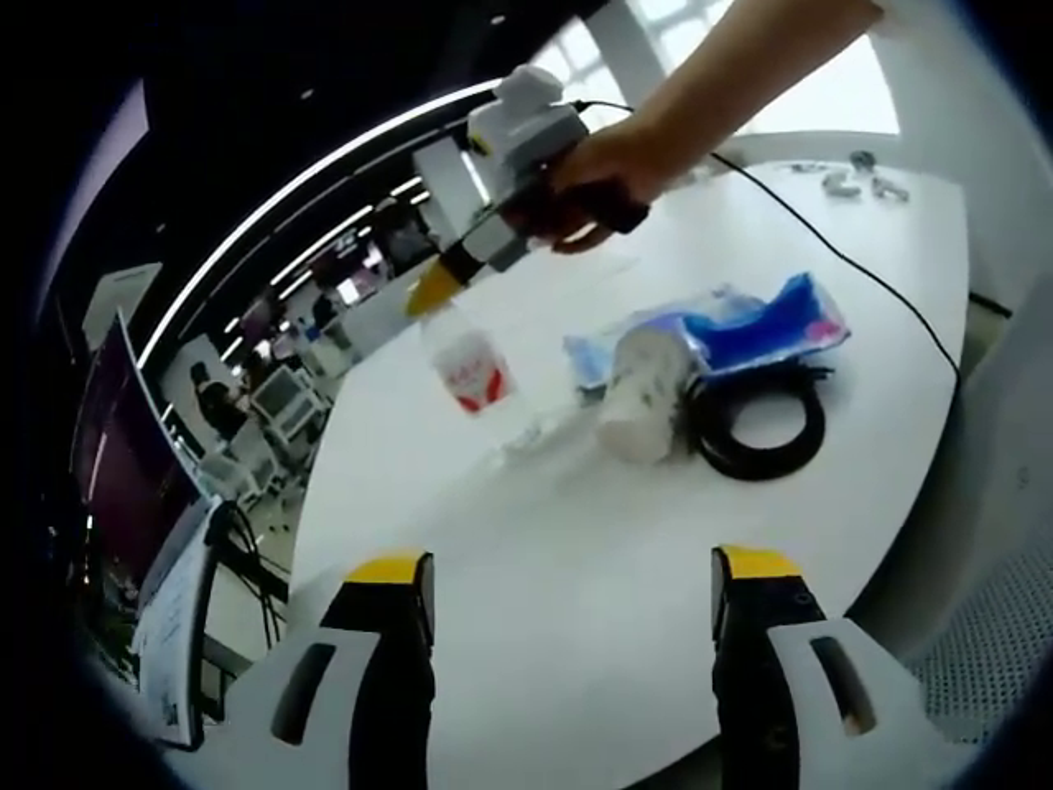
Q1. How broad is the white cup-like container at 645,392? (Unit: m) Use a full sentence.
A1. To grasp the white cup-like container at 645,392, the gripper must open about 0.053 m.

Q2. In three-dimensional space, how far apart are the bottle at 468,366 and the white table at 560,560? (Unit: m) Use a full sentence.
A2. Measured in 3D, the distance from the bottle at 468,366 to the white table at 560,560 is 0.158 m.

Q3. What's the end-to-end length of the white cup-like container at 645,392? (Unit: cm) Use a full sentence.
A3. Physically, the white cup-like container at 645,392 is about 9.9 cm in length.

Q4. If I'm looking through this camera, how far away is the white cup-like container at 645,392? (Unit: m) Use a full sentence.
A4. In camera coordinates, the white cup-like container at 645,392 has a depth of 0.230 m.

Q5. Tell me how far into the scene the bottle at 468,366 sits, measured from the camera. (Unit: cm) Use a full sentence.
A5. The bottle at 468,366 is at a depth of 26.2 cm.

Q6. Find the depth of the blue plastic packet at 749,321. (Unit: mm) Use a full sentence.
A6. From where the picture was taken, the blue plastic packet at 749,321 is about 253 mm away.

